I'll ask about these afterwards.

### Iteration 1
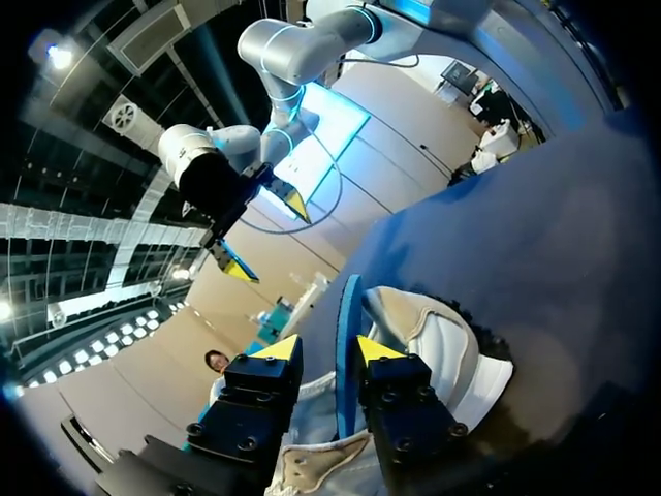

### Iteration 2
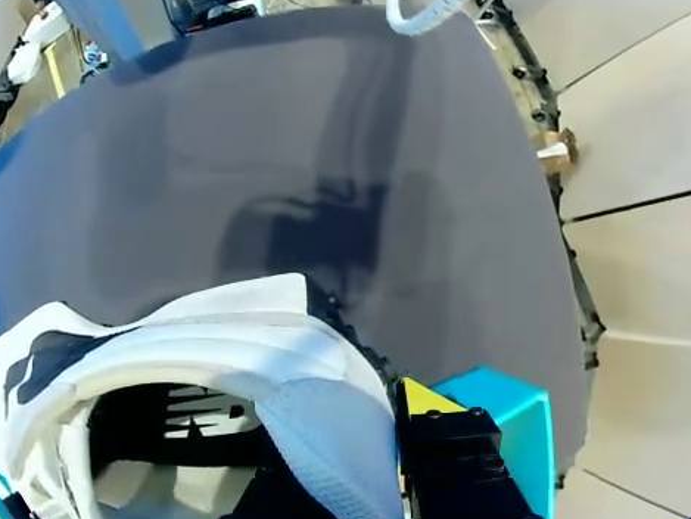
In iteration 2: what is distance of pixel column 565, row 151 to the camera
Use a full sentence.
From the lens, pixel column 565, row 151 is about 3.5 ft away.
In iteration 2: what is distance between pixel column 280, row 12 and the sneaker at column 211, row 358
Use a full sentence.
The distance from pixel column 280, row 12 to the sneaker at column 211, row 358 is 1.9 ft.
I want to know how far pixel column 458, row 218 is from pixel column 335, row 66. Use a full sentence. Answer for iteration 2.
Between pixel column 458, row 218 and pixel column 335, row 66, the distance is 1.0 ft.
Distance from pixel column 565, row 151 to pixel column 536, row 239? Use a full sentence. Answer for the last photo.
The vector from pixel column 536, row 239 to pixel column 565, row 151 has a length of 3.3 ft.
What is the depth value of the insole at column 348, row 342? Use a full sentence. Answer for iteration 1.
The range from the camera to the insole at column 348, row 342 is 0.3 ft.
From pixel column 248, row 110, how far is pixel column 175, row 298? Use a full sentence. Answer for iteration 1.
The distance separating pixel column 248, row 110 and pixel column 175, row 298 is roughly 19.2 ft.
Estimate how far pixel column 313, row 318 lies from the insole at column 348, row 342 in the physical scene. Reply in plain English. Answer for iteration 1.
Straight-line distance, the insole at column 348, row 342 to pixel column 313, row 318: 2.4 ft.
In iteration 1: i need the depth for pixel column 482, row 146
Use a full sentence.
The estimated depth of pixel column 482, row 146 from the camera is 5.3 ft.
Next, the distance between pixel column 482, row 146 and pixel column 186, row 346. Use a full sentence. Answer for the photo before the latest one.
Pixel column 186, row 346 lies at a distance from pixel column 482, row 146 of about 12.7 ft.
